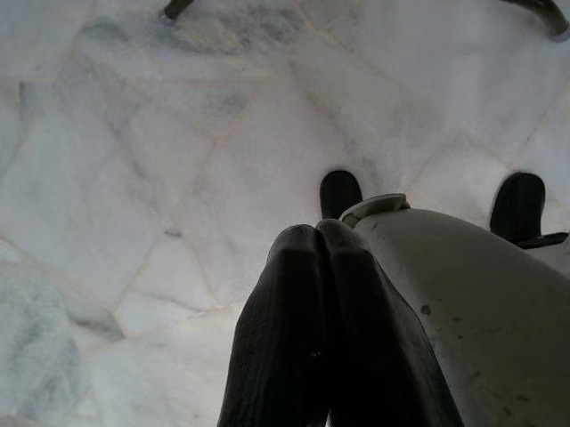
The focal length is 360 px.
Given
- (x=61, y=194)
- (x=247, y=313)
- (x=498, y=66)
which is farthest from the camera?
(x=61, y=194)

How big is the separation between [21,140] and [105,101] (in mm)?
184

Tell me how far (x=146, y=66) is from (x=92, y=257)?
371 millimetres

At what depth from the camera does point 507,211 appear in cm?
60.7

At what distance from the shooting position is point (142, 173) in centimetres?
66.8

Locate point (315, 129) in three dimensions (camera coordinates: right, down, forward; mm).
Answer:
(46, -141, 629)

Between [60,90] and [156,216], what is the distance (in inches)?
11.40

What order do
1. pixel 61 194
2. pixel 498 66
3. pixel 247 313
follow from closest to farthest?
pixel 247 313 < pixel 498 66 < pixel 61 194

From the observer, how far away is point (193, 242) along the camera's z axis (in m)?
0.67

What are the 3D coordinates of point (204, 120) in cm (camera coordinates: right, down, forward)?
(-14.9, -16.1, 64.4)

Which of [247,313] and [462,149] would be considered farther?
[462,149]

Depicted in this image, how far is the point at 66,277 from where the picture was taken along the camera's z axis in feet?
2.33

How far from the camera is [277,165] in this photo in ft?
2.11

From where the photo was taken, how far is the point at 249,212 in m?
0.66

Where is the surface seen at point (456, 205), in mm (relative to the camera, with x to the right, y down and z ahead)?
(286, -10, 624)

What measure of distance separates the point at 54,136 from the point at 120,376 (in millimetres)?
482

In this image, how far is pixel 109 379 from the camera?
0.73 m

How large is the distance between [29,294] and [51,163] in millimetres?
268

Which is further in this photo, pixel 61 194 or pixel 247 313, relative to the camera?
pixel 61 194

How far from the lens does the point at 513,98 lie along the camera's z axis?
0.60m

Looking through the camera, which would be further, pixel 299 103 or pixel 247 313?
pixel 299 103

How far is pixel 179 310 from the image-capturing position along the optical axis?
692 mm

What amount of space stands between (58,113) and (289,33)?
1.467ft
